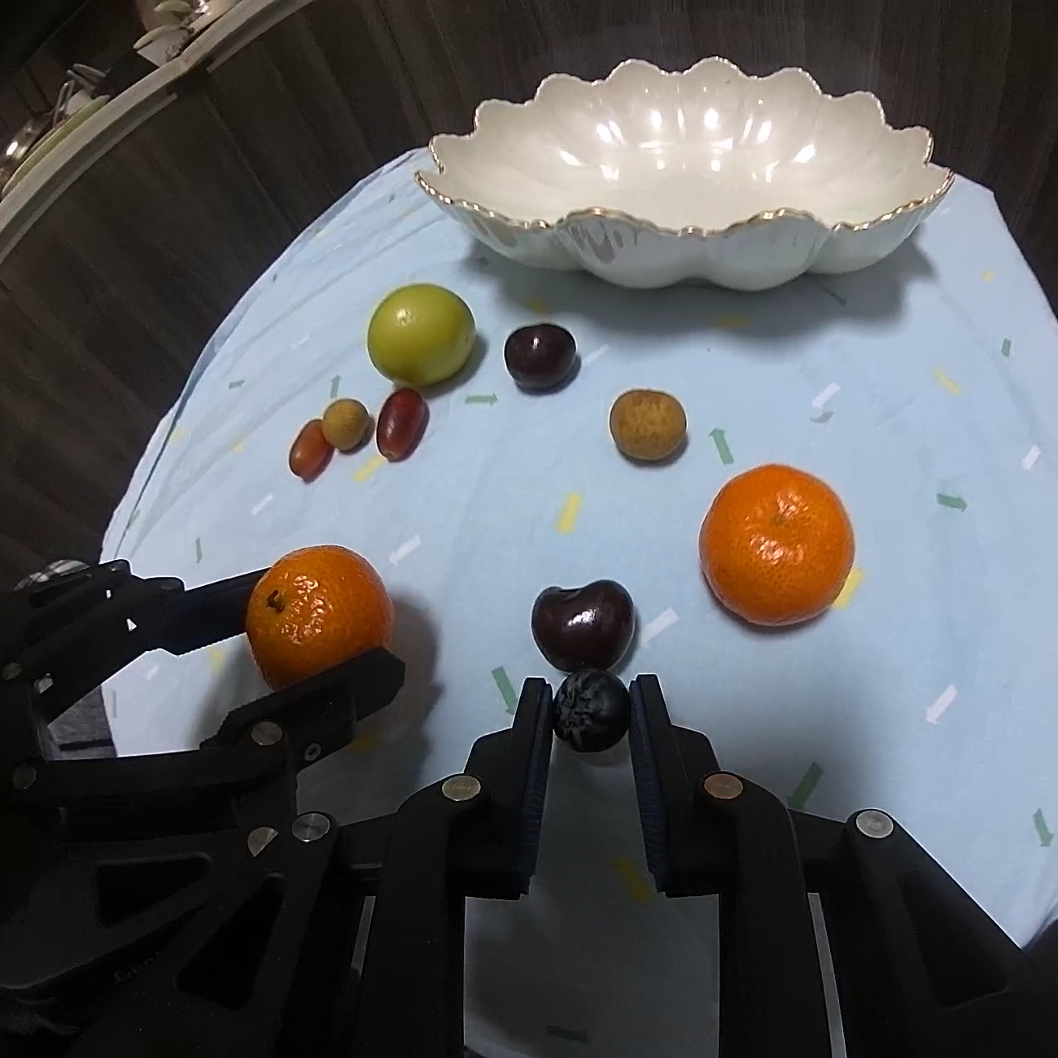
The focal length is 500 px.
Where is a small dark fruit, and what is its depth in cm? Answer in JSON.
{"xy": [589, 709], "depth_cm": 11.5}
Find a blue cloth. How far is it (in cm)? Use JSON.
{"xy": [907, 456], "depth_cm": 15.9}
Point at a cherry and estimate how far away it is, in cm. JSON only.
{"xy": [583, 623], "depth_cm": 13.8}
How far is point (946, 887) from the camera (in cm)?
4.8
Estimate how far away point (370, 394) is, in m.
0.220
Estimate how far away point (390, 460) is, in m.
0.201
